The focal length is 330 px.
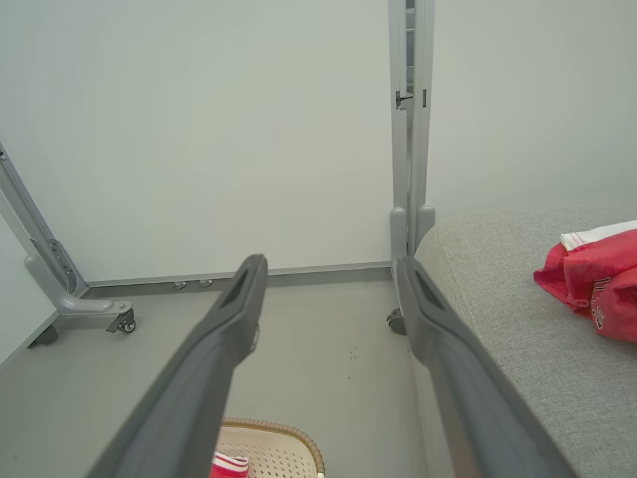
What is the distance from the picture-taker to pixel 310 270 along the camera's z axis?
91.2 cm

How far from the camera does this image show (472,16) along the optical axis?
59.2 cm

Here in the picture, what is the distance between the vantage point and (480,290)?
371 millimetres

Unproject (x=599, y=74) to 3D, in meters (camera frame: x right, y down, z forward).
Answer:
(0.557, -0.326, 0.620)

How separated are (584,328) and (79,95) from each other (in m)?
0.969

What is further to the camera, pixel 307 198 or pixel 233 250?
pixel 233 250

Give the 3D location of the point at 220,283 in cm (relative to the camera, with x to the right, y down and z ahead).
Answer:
(-30.6, 14.0, 101.8)

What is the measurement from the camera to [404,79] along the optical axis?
2.166ft

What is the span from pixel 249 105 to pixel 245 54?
100 mm

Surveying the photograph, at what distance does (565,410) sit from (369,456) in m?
0.396

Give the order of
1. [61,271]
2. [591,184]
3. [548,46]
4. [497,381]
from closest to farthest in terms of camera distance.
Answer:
[497,381] < [548,46] < [591,184] < [61,271]

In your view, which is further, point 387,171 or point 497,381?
point 387,171

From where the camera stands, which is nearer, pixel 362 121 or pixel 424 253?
pixel 424 253

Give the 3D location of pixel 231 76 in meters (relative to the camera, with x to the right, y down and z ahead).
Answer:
(-0.182, -0.341, 0.674)

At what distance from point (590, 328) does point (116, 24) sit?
89.8 cm

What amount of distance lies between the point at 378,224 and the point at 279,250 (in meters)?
0.273

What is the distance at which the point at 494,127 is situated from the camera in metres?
0.688

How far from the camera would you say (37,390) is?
0.758 meters

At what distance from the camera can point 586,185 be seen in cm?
73.3

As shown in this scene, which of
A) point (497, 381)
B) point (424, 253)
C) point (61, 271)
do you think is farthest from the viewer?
point (61, 271)

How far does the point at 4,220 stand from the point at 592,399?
3.583 ft

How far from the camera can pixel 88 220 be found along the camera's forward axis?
0.879 meters

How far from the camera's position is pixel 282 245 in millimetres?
879
